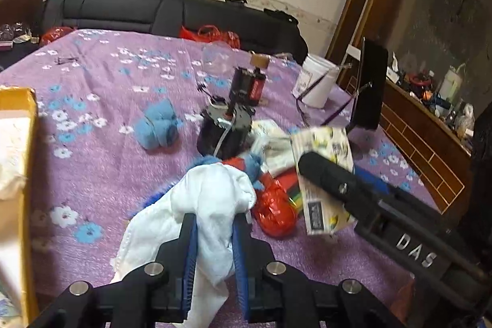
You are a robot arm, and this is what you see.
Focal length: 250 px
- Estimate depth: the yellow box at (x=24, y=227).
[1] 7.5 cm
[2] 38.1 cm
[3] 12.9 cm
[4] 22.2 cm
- 3
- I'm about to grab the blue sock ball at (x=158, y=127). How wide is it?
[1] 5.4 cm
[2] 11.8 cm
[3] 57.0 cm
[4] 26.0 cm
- 1
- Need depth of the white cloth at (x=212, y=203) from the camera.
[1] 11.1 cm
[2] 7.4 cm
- 1
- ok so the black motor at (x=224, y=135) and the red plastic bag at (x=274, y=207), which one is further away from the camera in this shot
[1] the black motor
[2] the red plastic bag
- 1
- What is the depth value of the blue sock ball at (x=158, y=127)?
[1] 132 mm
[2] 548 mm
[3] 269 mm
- 3
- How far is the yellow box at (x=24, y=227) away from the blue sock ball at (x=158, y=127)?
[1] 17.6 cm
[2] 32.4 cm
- 1
